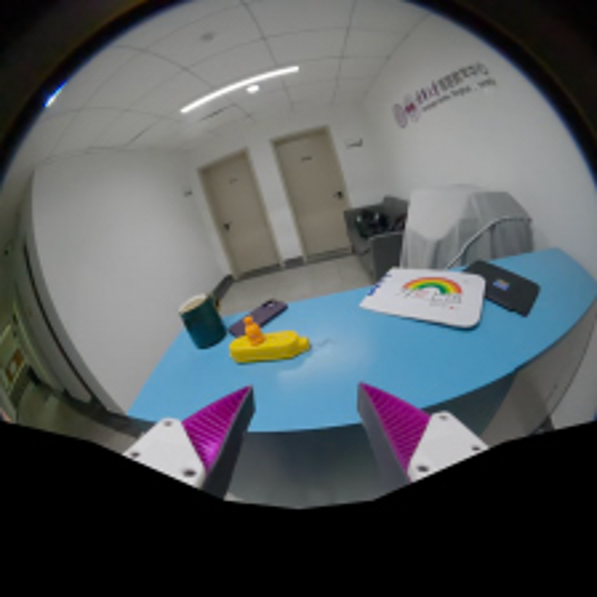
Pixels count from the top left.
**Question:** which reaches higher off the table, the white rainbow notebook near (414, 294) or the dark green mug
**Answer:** the dark green mug

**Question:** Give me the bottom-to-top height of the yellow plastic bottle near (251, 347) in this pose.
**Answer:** 0.07 m

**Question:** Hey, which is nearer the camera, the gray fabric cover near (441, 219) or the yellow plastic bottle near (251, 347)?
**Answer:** the yellow plastic bottle

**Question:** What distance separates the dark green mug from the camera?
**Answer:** 0.53 m

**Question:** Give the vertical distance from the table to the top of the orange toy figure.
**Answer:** 0.08 m

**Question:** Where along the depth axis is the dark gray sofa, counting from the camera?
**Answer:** 1.76 m

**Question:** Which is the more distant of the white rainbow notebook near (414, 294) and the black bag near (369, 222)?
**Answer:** the black bag

